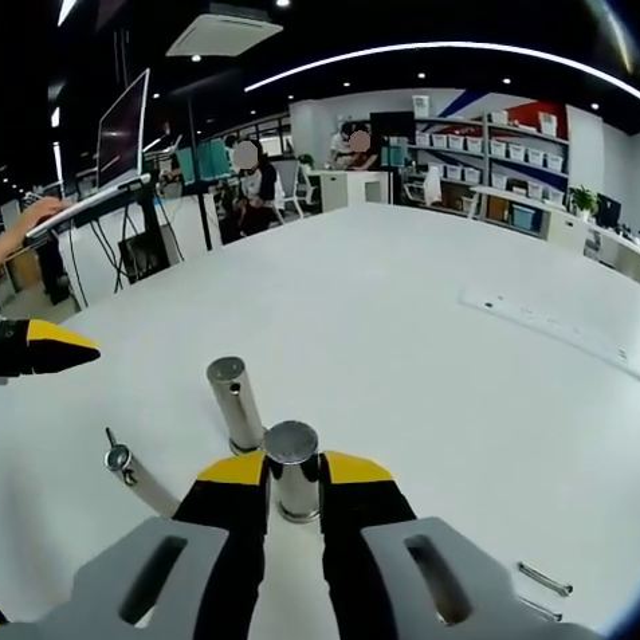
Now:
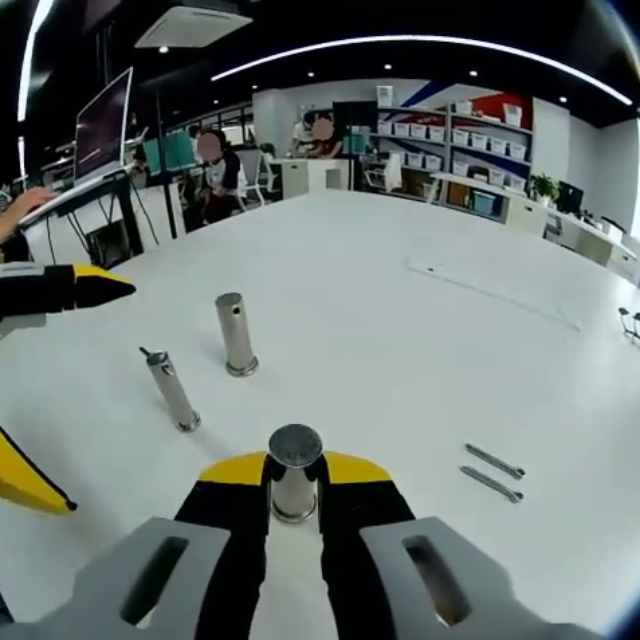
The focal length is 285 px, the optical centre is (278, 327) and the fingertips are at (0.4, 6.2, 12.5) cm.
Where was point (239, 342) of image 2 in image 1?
[248, 419]
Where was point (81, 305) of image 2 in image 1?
[39, 370]
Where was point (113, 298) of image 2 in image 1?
[78, 362]
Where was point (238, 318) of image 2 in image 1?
[239, 394]
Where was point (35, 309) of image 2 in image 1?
out of view
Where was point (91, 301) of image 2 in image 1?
[51, 366]
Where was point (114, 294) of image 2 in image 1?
[78, 358]
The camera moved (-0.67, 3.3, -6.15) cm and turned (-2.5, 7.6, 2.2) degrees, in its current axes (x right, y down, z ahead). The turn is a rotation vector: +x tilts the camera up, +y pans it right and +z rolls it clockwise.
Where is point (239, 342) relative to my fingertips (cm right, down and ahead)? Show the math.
Match in image 1: (248, 419)
Lens distortion: small
Without the rotation = (248, 419) rotated by (2.5, -7.6, -2.2) degrees = (213, 409)
Parallax in y = 409 - 342 = 67 px
Pixels from centre = 409 - 327 = 82 px
Depth = (focal length · move down - pixels from centre · move ahead) / parallax = (285 · 3.3 - 82 · (-6.15)) / 67 = (940.5 - (-504.3)) / 67 = 1444.8 / 67 = 21.6 cm
Right of the camera = (x - centre x) · depth / focal length = (239 - 278) · 21.6 / 285 = -3.0 cm
Down from the camera = (y - centre y) · depth / focal length = (342 - 327) · 21.6 / 285 = 1.1 cm
Offset = (right, down, depth) - fingertips = (-3.0, 1.1, 21.6) - (0.4, 6.2, 12.5) = (-3.4, -5.1, 9.1) cm
If I closed now, would that point be between the fingertips? no
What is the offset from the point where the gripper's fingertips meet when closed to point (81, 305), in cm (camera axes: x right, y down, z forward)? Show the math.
Match in image 1: (39, 370)
Lens distortion: too large to triangulate
Estimated depth ≈ 15.5 cm
Right of the camera ≈ -13.1 cm
Down from the camera ≈ -1.5 cm
Offset = (right, down, depth) - fingertips = (-13.1, -1.5, 15.5) - (0.4, 6.2, 12.5) = (-13.5, -7.7, 3.0) cm
If I closed now, would that point be between the fingertips? no
